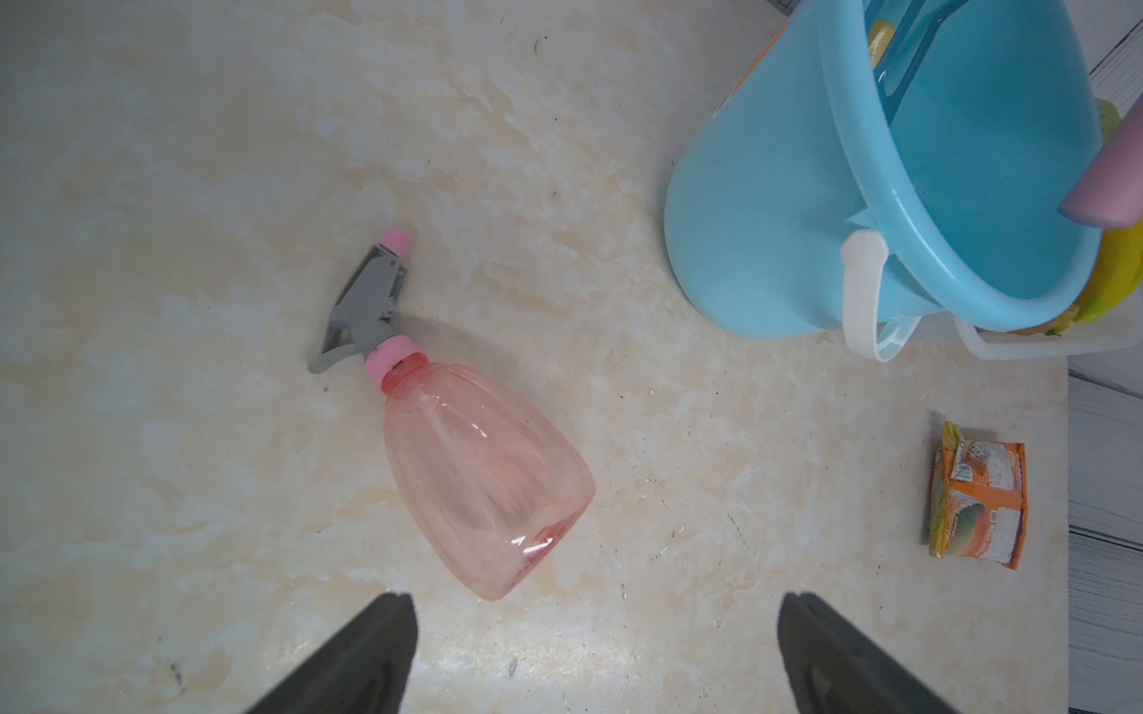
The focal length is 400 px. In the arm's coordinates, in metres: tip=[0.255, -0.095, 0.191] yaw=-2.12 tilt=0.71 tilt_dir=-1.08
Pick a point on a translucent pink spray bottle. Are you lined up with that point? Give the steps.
Translucent pink spray bottle: pixel (494, 479)
Where the gripper would land, going straight down: (498, 517)
Offset right in the image ~ -0.002 m
Offset up in the image ~ 0.016 m
Image right, in the arm's axes = (cos(yaw), sin(yaw)) = (cos(-2.12), sin(-2.12)) = (-0.522, -0.853)
Image up, in the arm's axes = (-sin(yaw), cos(yaw)) = (0.853, -0.522)
Move = offset right * image right + offset up * image up = -0.002 * (-0.522, -0.853) + 0.016 * (0.853, -0.522) = (0.015, -0.007) m
New position = tip + move = (0.255, -0.095) + (0.015, -0.007) = (0.270, -0.102) m
Length of the move = sqrt(0.015**2 + (-0.007)**2) = 0.017 m
Lined up (within 0.02 m)? 0.017 < 0.02, so yes
